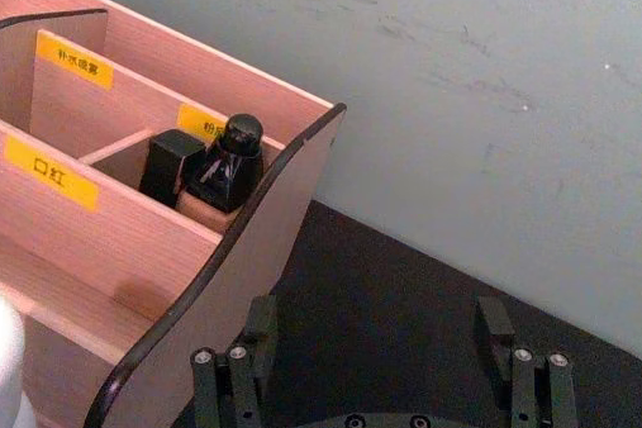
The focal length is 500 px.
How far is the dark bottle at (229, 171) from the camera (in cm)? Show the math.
True size ≈ 4.2 cm
Edge pixels: (210, 204), (258, 123)
Apparent size = √((258 − 210)² + (204 − 123)²) = 94 px
Depth = focal length × true size / apparent size = 500 × 4.2 / 94 = 22.3 cm
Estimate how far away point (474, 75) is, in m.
0.386
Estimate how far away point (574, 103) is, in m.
0.372
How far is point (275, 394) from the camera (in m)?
0.271
